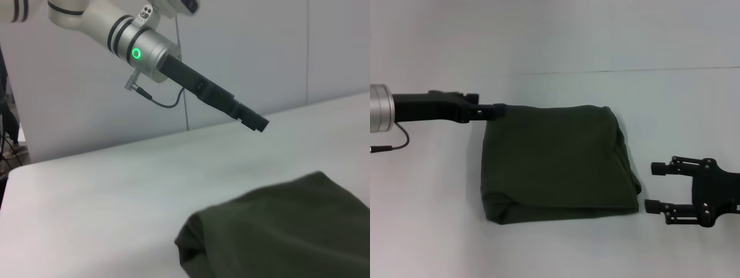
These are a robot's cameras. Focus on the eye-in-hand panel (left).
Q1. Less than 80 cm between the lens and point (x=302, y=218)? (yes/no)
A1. Yes

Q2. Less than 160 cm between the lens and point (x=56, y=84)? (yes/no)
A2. Yes

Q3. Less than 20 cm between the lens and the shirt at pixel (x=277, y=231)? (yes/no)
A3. No

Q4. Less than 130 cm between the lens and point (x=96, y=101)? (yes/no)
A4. Yes

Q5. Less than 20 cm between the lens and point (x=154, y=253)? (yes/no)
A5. No

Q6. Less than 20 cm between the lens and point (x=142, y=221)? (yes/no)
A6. No

